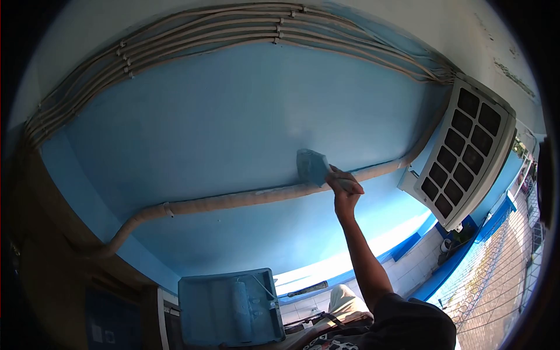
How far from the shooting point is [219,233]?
0.698 meters

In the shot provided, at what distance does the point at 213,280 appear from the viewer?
23.75 inches

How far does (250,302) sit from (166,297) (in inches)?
18.09

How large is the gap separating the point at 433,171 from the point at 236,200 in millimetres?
726

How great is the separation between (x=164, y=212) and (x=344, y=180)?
1.724 ft

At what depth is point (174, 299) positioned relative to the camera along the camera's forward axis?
666 millimetres

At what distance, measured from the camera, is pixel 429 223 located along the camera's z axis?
1.847 metres

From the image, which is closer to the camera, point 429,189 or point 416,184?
point 429,189

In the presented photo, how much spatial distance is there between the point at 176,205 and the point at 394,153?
832mm

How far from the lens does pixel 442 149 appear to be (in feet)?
1.432

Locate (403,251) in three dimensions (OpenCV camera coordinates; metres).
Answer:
(2.110, 1.154, 2.309)

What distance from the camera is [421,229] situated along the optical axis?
195.3cm

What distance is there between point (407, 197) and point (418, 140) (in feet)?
1.942

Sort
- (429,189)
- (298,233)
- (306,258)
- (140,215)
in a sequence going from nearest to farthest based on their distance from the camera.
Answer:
1. (140,215)
2. (429,189)
3. (298,233)
4. (306,258)

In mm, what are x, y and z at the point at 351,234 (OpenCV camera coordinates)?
(190, 135, 420)

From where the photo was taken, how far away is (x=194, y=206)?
1.574ft

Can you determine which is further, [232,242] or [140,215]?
[232,242]

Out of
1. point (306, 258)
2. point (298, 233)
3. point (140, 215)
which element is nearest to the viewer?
point (140, 215)

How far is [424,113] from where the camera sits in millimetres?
525

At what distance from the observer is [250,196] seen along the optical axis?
524 mm

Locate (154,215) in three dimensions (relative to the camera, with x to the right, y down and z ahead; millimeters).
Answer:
(-383, 104, 456)

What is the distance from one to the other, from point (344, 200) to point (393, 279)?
3004 mm

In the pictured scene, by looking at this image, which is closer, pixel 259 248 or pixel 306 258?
pixel 259 248
